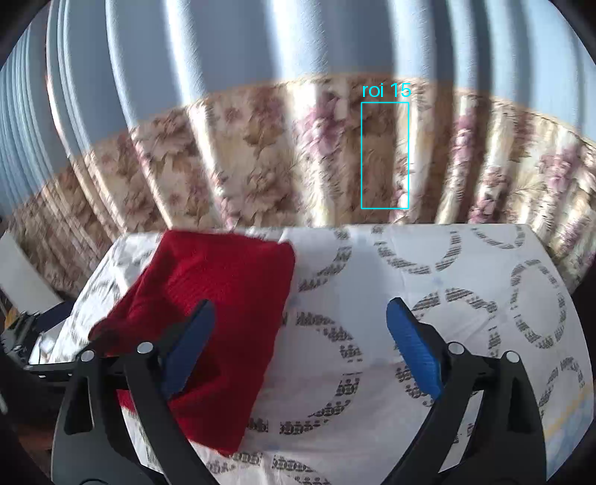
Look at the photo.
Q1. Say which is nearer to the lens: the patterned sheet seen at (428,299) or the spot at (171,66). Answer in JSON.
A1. {"value": "patterned sheet seen at (428,299)"}

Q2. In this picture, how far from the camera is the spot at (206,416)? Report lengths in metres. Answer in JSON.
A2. {"value_m": 0.131}

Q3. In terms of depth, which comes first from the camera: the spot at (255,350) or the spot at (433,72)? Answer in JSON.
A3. {"value": "spot at (255,350)"}

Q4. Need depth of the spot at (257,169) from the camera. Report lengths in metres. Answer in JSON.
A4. {"value_m": 0.526}

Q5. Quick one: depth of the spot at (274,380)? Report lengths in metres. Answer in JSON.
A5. {"value_m": 0.219}

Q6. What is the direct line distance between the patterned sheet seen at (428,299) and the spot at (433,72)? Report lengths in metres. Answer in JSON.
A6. {"value_m": 0.382}

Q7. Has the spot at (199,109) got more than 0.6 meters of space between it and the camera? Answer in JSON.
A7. {"value": false}

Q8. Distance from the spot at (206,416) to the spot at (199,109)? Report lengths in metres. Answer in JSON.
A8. {"value_m": 0.491}

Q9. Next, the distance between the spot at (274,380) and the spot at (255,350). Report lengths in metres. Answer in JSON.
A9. {"value_m": 0.058}

